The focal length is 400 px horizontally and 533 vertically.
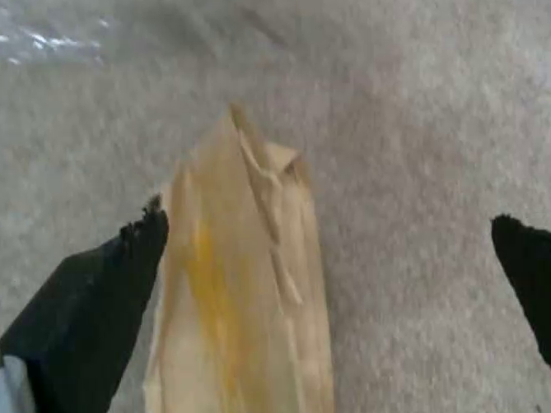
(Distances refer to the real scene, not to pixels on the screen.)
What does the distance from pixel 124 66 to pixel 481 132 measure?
0.982ft

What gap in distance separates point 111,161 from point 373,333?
179 mm

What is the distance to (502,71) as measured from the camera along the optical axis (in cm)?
40.6

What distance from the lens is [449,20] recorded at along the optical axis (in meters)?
0.421

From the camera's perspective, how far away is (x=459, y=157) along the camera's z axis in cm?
33.1

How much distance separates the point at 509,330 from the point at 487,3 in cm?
32.3

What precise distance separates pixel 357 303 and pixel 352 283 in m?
0.011

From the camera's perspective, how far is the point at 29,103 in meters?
0.255

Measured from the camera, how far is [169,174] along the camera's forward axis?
0.838ft

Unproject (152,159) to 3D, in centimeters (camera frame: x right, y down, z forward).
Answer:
(-7.7, -2.2, 25.8)

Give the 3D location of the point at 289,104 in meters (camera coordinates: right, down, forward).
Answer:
(0.011, -0.058, 0.308)

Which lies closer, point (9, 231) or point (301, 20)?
point (9, 231)

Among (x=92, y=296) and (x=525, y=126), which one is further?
(x=525, y=126)

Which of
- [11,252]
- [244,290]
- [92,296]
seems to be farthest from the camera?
[11,252]

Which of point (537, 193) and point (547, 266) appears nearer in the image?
point (547, 266)

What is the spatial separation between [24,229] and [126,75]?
103mm

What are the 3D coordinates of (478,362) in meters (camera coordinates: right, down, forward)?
(0.132, 0.077, 0.250)

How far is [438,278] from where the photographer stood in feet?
0.891

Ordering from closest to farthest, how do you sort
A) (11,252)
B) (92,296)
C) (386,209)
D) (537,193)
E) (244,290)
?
(92,296), (244,290), (11,252), (386,209), (537,193)

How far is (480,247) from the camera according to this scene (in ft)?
0.963

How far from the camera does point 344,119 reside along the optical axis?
0.316 meters

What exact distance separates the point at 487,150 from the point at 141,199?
289 mm

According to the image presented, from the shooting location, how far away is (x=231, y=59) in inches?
12.37
